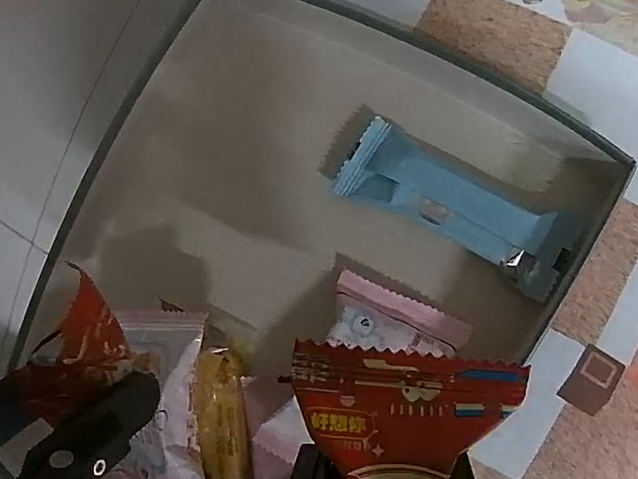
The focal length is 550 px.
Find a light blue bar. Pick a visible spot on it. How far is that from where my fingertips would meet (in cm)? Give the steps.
Where the fingertips would meet: at (387, 470), depth ≈ 12.9 cm
Light blue bar: at (449, 203), depth ≈ 20.2 cm
Forward = object depth − fingertip depth = 20.2 − 12.9 = 7.3 cm
Right of the fingertips ≈ 2.4 cm
Down from the fingertips ≈ -8.1 cm
Distance = √(forward² + right² + down²) = √(7.3² + 2.4² + (-8.1)²) = 11.2 cm
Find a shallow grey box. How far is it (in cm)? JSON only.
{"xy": [608, 212], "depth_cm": 17.3}
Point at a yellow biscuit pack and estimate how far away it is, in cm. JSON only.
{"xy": [223, 424], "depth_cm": 22.3}
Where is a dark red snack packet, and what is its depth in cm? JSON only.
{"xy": [86, 344], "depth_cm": 13.6}
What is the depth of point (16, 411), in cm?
14.3
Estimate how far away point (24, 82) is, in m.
0.966
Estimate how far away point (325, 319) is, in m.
0.228
